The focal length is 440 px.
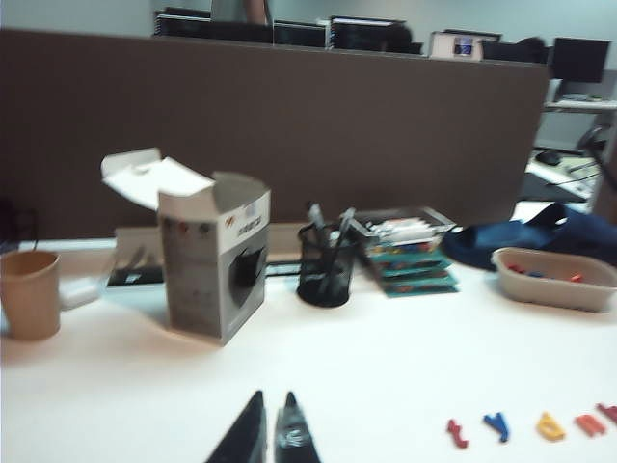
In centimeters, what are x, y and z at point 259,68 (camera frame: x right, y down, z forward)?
(-9.0, -25.9, 69.3)

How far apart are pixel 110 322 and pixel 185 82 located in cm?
37.0

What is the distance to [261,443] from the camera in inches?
3.58

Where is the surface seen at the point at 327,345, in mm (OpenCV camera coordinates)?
(13, 145, 563)

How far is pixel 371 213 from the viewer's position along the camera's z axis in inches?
31.04

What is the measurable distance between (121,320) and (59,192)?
0.880 feet

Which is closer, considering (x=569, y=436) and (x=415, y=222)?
(x=569, y=436)

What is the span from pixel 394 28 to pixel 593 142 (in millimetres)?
2813

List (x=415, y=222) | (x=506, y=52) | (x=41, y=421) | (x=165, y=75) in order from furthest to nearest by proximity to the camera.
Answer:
(x=506, y=52) → (x=415, y=222) → (x=165, y=75) → (x=41, y=421)

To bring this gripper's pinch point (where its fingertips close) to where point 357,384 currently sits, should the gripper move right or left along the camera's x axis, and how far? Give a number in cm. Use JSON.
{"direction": "right", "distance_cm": 5.5}

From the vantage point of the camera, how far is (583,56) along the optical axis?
3.885 metres

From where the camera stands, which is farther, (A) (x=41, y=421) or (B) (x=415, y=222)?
(B) (x=415, y=222)

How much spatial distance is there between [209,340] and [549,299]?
0.516 meters

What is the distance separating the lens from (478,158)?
2.837 ft

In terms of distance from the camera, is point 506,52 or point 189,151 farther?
point 506,52

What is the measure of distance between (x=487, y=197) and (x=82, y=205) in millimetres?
763

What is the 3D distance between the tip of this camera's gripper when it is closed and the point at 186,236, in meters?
0.431

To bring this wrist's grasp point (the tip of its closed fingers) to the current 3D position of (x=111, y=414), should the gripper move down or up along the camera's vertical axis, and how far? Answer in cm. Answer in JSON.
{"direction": "down", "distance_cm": 14.4}

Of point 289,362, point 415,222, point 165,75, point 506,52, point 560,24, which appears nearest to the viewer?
point 289,362

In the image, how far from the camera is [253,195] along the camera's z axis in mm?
583

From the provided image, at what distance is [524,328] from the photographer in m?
0.629

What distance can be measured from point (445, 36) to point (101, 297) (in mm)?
3241

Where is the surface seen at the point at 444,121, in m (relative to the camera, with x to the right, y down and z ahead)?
(0.236, -0.206, 0.810)

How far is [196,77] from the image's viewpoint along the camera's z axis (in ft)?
2.223

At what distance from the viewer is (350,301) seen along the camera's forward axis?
0.665m

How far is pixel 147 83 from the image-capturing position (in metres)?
0.666

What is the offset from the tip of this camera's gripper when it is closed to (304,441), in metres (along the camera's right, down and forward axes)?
(0.007, 0.000, -0.015)
